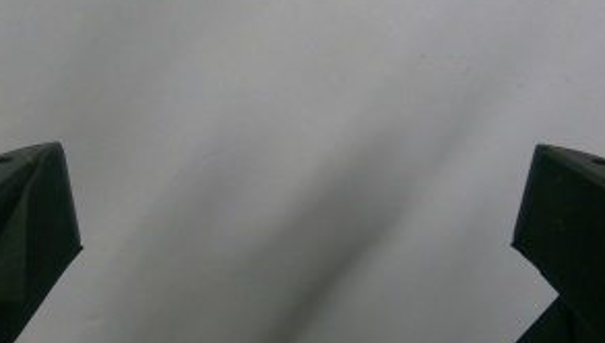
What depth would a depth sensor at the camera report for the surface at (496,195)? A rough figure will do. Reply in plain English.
Its depth is about 140 mm.
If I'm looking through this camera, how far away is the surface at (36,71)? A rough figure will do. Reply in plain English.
About 120 mm.
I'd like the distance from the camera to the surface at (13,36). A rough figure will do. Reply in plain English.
Close to 117 mm.
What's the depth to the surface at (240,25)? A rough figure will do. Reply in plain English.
123 mm.
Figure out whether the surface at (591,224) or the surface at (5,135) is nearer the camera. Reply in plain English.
The surface at (591,224) is in front.
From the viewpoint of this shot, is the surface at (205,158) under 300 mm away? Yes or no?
yes
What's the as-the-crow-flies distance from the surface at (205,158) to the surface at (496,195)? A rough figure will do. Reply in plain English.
roughly 89 mm
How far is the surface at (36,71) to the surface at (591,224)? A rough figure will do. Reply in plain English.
Best guess: 134 mm.
